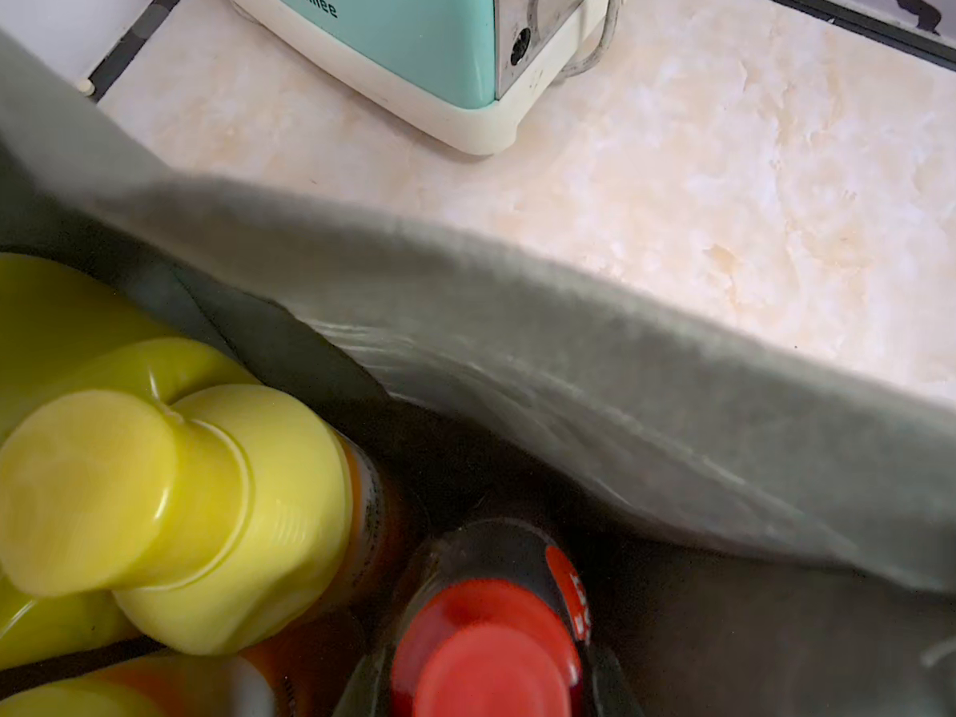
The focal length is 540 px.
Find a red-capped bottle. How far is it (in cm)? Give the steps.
Location: (496, 615)
Edges: (395, 651), (577, 690)
Size in the image = √((577 - 395)² + (690 - 651)²) = 186 px
Real size ≈ 2.6 cm
Depth = focal length × real size / size in the image = 540 × 2.6 / 186 = 7.5 cm
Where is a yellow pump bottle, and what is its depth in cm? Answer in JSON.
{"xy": [208, 505], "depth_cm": 8.4}
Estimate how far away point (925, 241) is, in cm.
35.3
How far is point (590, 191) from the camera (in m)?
0.36
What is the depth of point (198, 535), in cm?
8.4
